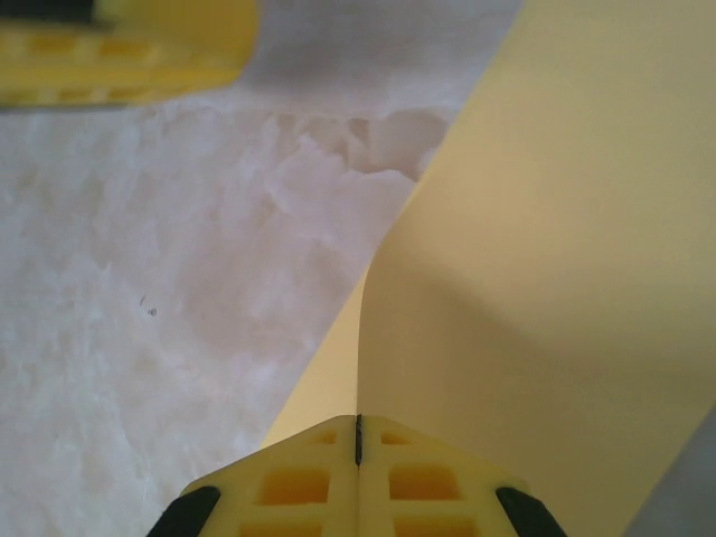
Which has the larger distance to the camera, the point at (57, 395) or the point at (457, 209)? The point at (57, 395)
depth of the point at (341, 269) 15.5 centimeters
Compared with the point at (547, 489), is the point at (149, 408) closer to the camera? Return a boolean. False
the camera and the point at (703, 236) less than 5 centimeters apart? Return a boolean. False
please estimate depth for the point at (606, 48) 12.9 centimeters
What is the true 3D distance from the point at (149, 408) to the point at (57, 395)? 6.9 centimeters
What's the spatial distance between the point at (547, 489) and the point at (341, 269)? 9.0 centimeters
